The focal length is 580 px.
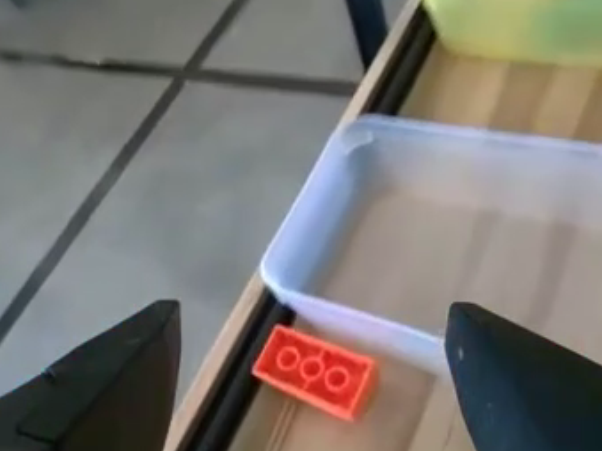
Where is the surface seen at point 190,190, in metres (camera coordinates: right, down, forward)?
(-0.342, -0.107, 1.766)

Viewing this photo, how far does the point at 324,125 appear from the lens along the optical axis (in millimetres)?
1745

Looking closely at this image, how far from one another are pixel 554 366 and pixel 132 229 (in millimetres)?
1759

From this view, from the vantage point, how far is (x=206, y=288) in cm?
152.0

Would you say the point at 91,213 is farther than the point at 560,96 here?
Yes

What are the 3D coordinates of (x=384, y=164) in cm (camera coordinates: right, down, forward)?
(5.4, -4.0, 38.2)

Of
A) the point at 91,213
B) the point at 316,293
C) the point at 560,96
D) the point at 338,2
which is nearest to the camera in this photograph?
the point at 316,293

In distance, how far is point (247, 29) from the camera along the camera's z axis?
85.99 inches

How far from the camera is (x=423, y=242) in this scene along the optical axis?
0.36 metres

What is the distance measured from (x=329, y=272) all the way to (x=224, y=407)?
107mm

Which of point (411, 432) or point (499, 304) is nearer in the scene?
point (411, 432)

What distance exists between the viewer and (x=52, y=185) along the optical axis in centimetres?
202.7

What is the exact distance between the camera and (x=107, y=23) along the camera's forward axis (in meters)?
2.61

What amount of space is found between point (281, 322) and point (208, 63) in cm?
194.5

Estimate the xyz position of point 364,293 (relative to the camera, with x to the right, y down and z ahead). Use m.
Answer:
(0.039, 0.042, 0.359)

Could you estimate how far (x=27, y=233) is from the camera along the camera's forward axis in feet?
6.26

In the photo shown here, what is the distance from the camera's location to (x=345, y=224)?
386 millimetres

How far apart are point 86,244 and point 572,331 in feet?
5.54

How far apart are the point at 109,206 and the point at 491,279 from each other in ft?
5.52

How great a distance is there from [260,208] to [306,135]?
0.929ft

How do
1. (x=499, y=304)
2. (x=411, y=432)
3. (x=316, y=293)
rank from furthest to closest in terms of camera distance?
(x=316, y=293)
(x=499, y=304)
(x=411, y=432)

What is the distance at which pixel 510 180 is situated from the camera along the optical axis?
1.125 ft

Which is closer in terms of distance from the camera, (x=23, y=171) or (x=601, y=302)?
(x=601, y=302)
